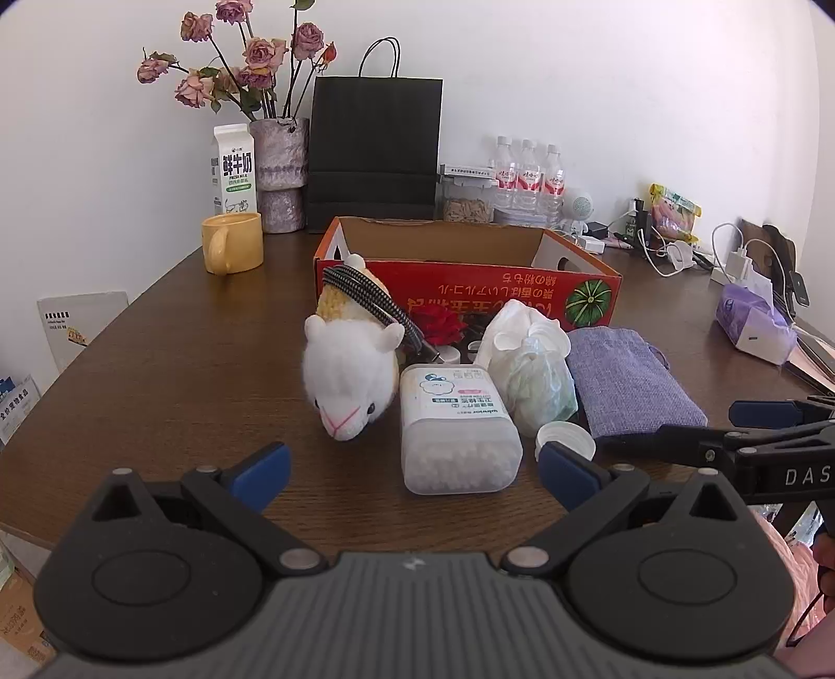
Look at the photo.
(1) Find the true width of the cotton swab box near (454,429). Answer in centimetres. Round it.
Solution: Approximately 6 cm.
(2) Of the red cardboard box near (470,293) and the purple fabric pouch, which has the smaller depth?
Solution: The purple fabric pouch is closer to the camera.
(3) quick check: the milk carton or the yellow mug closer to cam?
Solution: The yellow mug.
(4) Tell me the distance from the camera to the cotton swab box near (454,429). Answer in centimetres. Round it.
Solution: Maybe 21 cm.
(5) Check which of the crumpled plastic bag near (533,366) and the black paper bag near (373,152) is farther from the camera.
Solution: The black paper bag sits farther back.
